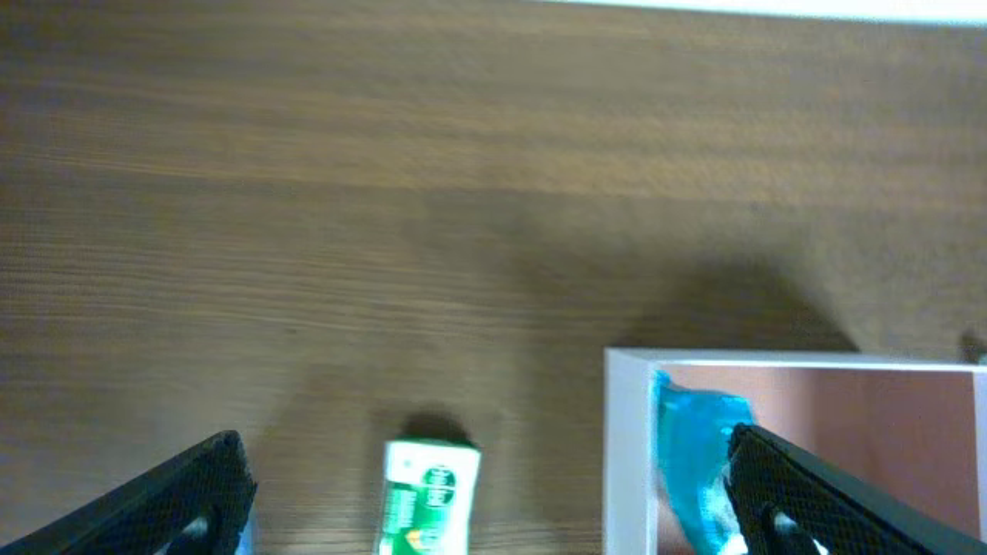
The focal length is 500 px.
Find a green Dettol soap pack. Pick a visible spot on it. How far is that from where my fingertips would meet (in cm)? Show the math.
Where the fingertips would meet: at (490, 455), depth: about 9.5 cm
Green Dettol soap pack: at (429, 464), depth: about 32.1 cm
Forward = object depth - fingertip depth = 32.1 - 9.5 = 22.6 cm
Right of the fingertips: about -4.1 cm
Down from the fingertips: about 8.6 cm
Distance = sqrt(forward^2 + right^2 + down^2) = sqrt(22.6^2 + (-4.1)^2 + 8.6^2) = 24.5 cm
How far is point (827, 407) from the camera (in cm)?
36.0
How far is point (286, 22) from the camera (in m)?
0.370
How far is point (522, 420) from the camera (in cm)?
35.3
